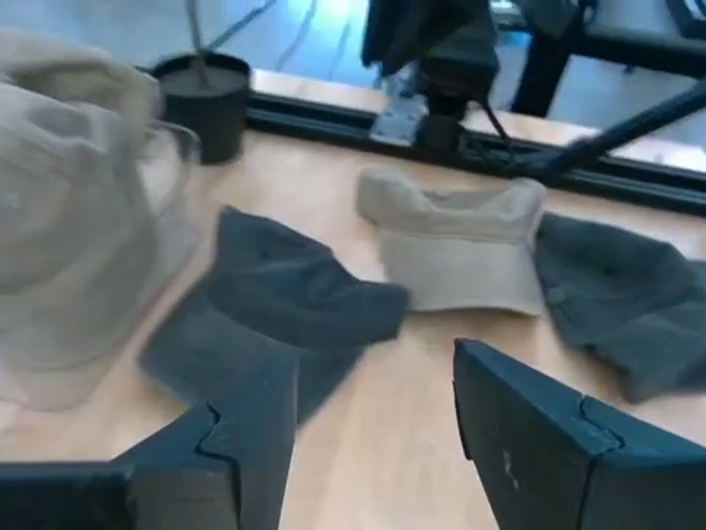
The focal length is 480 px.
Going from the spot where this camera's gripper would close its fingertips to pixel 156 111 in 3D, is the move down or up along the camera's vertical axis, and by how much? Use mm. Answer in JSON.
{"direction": "up", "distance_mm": 143}

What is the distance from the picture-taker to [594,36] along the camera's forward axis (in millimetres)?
882

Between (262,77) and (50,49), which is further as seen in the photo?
(262,77)

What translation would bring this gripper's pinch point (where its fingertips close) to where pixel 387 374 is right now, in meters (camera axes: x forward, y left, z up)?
(0.282, -0.024, -0.069)

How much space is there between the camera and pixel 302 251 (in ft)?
1.44

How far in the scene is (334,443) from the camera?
34.4cm

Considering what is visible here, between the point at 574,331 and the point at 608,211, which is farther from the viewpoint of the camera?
the point at 608,211

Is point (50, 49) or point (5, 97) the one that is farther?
point (50, 49)

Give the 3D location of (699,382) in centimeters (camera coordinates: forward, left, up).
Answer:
(39.7, -28.0, -9.5)

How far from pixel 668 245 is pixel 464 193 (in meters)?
0.20

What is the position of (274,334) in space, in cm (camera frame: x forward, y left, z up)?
(36.1, 6.0, -5.3)

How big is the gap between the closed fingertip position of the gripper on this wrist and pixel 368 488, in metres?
0.25

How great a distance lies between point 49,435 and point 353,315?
24.0cm

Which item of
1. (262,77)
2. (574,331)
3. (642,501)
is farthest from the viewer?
(262,77)

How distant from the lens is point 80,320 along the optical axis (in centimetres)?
33.0

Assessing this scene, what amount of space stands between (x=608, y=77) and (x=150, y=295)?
36.81 inches

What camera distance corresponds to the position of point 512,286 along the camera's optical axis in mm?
426

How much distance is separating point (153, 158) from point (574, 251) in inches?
19.08

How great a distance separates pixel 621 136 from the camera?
561mm

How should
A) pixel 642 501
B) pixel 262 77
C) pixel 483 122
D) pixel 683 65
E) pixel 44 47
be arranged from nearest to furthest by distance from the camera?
pixel 642 501 → pixel 44 47 → pixel 483 122 → pixel 262 77 → pixel 683 65

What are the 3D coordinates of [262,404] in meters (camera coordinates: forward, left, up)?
(0.073, 0.014, -0.022)

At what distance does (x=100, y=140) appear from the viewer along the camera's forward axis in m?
0.30

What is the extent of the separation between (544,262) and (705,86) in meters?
0.26

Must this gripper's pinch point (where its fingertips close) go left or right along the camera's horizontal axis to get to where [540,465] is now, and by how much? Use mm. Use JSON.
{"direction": "right", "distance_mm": 24}

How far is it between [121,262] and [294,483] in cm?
20.7

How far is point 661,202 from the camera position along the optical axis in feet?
1.94

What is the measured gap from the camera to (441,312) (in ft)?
1.46
